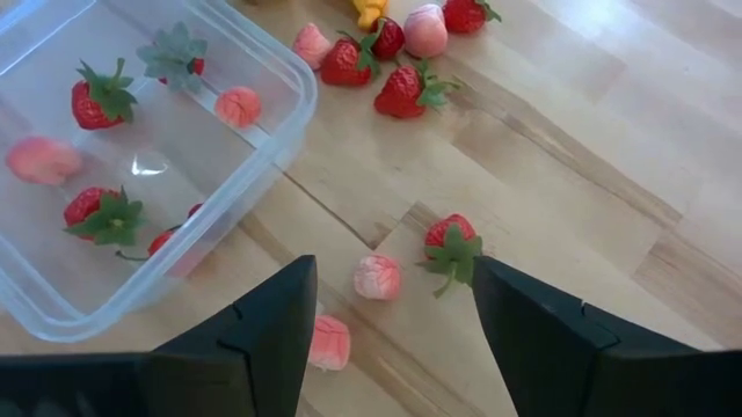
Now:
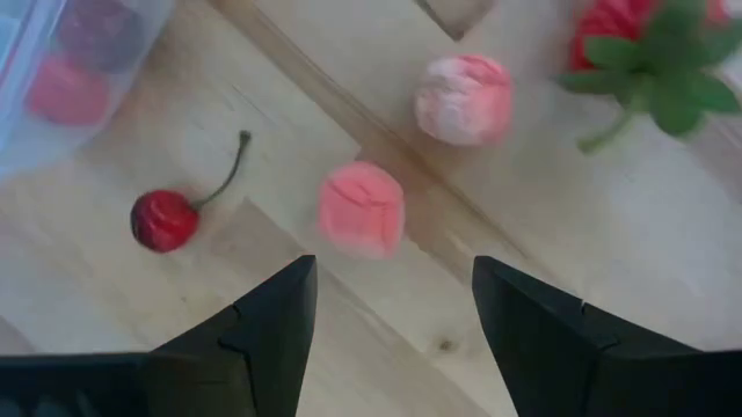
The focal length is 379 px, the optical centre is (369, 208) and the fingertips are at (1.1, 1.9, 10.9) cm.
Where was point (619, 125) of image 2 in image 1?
[447, 284]
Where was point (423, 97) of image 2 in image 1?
[357, 275]
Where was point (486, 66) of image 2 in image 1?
[385, 259]
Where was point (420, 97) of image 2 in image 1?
[355, 276]
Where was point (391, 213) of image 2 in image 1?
[343, 338]
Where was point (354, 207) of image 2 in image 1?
[322, 334]
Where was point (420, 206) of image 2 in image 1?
[359, 341]
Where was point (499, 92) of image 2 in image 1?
[392, 270]
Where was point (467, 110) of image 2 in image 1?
[378, 279]
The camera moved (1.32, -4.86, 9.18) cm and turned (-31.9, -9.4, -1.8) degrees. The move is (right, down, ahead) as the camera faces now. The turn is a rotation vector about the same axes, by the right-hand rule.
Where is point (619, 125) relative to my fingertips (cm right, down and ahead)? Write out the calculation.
Match in image 1: (447, 284)
Lens distortion: small
Without the rotation = (447, 284) rotated by (31.9, 9.4, 1.8) degrees = (523, 68)
Disparity in x = 523 − 619 = -96 px
Pixels from centre = 523 − 369 = 154 px
Depth = (focal length × move right − pixels from centre × move ahead) / disparity = (379 × 1.32 − 154 × 9.18) / (-96) = (500.28 − 1413.72) / (-96) = -913.44 / (-96) = 9.5 cm
Right of the camera = (x − centre x) × depth / focal length = (619 − 369) × 9.5 / 379 = 6.3 cm
Down from the camera = (y − centre y) × depth / focal length = (125 − 208) × 9.5 / 379 = -2.1 cm
From the fingertips = (right, down, depth) − fingertips = (6.3, -2.1, 9.5) − (1.1, 1.9, 10.9) = (5.2, -4.0, -1.4) cm
If I closed now, would that point be between the fingertips? no
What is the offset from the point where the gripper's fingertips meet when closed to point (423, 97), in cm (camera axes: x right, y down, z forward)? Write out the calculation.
Match in image 1: (357, 275)
Lens distortion: small
Without the rotation = (357, 275) rotated by (31.9, 9.4, 1.8) degrees = (424, 56)
Disparity in y = 56 − 97 = -41 px
Pixels from centre = 56 − 208 = -152 px
Depth = (focal length × move down − pixels from centre × move ahead) / disparity = (379 × (-4.86) − (-152) × 9.18) / (-41) = (-1841.94 − (-1395.36)) / (-41) = -446.58 / (-41) = 10.9 cm
Right of the camera = (x − centre x) × depth / focal length = (423 − 369) × 10.9 / 379 = 1.6 cm
Down from the camera = (y − centre y) × depth / focal length = (97 − 208) × 10.9 / 379 = -3.2 cm
From the fingertips = (right, down, depth) − fingertips = (1.6, -3.2, 10.9) − (1.1, 1.9, 10.9) = (0.5, -5.1, 0.0) cm
If I closed now, would that point be between the fingertips? no
